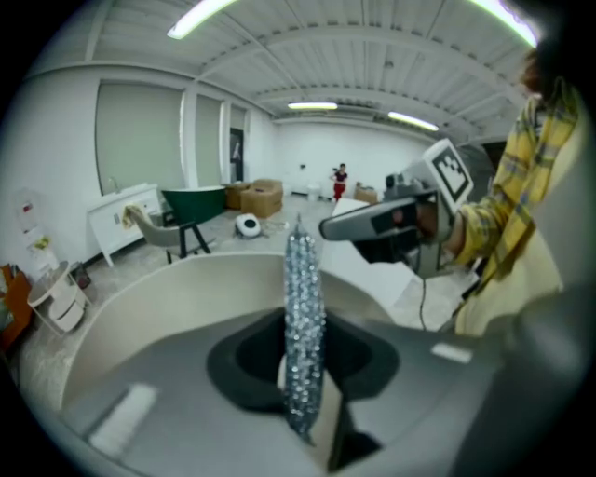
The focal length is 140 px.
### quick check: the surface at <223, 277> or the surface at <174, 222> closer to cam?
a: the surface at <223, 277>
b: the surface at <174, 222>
a

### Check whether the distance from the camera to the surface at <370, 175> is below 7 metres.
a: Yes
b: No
a

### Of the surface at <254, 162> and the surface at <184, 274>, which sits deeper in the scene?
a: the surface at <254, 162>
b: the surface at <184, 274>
a

